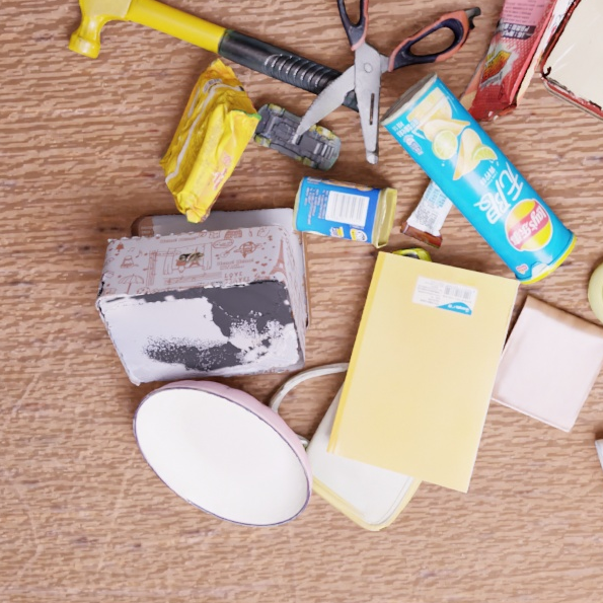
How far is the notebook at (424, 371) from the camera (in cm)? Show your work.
Opposite edges: (450, 265), (398, 474)
True size ≈ 20.7 cm
Apparent size = √((450 − 398)² + (474 − 265)²) = 215 px
Focal length ≈ 930 px
Distance = focal length × true size ÷ apparent size = 930 × 20.7 ÷ 215 = 89.5 cm
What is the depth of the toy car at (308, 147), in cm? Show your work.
Opposite edges: (259, 120), (338, 156)
True size ≈ 8.6 cm
Apparent size = √((338 − 259)² + (156 − 120)²) = 87 px
Distance = focal length × true size ÷ apparent size = 930 × 8.6 ÷ 87 = 91.9 cm
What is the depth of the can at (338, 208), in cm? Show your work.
Opposite edges: (295, 200), (393, 219)
True size ≈ 9.7 cm
Apparent size = √((393 − 295)² + (219 − 200)²) = 100 px
Distance = focal length × true size ÷ apparent size = 930 × 9.7 ÷ 100 = 90.2 cm
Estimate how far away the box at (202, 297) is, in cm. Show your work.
Opposite edges: (96, 300), (308, 300)
True size ≈ 20.9 cm
Apparent size = 308 − 96 = 212 px
Distance = focal length × true size ÷ apparent size = 930 × 20.9 ÷ 212 = 91.7 cm
